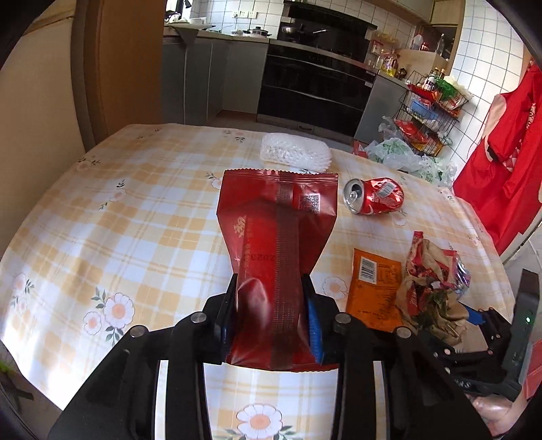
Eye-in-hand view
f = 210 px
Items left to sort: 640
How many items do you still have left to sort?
I have 640 items left to sort.

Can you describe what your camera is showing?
A black gripper holds a shiny red packet over a table with a pale checked, flowered cloth, with a few other packages on it and a kitchen counter behind.

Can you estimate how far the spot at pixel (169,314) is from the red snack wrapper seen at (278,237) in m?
About 0.145 m

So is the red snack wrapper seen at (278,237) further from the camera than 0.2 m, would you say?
No

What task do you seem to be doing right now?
Picking up items from a table

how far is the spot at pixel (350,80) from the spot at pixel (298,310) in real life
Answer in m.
About 1.836 m

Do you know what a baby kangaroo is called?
A baby kangaroo is called a joey.

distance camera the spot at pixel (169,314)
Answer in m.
About 0.169 m

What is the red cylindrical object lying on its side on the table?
A can

